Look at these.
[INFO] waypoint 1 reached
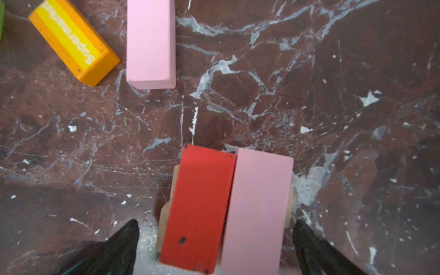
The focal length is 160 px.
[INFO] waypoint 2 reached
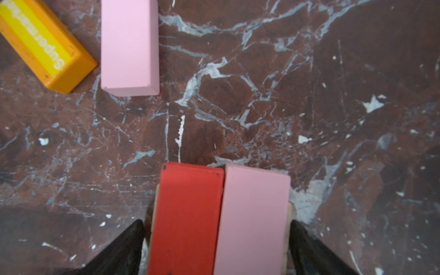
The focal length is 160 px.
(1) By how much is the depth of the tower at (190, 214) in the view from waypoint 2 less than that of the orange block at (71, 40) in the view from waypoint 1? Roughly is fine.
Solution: 3 cm
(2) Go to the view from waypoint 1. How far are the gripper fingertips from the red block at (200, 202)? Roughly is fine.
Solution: About 2 cm
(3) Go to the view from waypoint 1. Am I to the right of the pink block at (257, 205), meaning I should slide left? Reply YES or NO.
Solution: NO
